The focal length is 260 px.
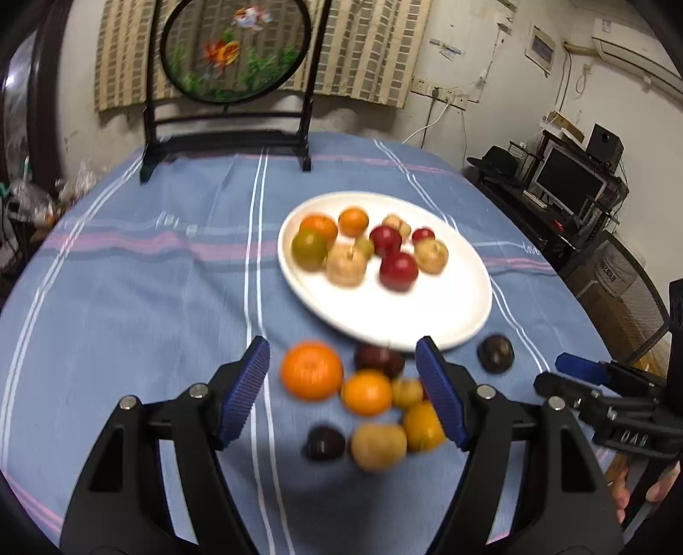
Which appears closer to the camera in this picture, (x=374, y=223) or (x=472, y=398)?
(x=472, y=398)

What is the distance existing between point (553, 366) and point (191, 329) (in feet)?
1.339

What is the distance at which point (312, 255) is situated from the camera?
25.8 centimetres

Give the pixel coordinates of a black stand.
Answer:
[233,49]

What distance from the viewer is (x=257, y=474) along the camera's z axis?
5.25 inches

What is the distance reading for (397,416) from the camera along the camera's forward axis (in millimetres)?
185

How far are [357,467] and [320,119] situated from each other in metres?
1.233

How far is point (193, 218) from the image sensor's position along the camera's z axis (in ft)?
1.051

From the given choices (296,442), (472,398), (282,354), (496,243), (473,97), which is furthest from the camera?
(473,97)

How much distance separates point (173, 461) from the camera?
118mm

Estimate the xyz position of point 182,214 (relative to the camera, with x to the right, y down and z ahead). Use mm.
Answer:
(-226, -81, 319)

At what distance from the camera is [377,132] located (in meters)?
1.127

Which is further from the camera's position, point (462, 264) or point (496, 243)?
point (496, 243)

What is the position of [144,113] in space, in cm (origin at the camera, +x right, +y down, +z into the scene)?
(-38.6, -30.9, 33.3)

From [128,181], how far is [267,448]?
20.43 inches

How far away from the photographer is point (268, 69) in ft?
1.269

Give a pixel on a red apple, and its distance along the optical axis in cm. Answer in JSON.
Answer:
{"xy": [398, 270], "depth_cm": 26.3}

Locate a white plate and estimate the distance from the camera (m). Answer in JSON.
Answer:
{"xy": [448, 316], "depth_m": 0.270}

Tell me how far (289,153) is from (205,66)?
0.287 metres

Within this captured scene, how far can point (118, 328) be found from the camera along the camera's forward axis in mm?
180

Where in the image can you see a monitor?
[568,179]
